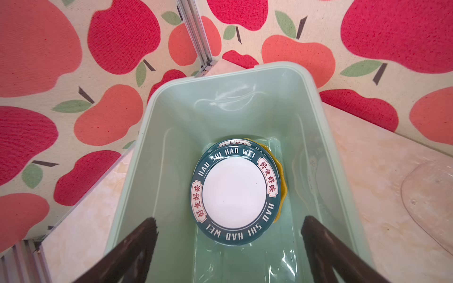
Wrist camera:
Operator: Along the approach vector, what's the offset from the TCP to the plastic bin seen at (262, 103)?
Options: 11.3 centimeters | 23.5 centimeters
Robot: 23.5 centimeters
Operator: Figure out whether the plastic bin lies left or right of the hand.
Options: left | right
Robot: right
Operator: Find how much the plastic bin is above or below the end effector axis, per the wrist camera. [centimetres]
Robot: Up by 0.1 centimeters
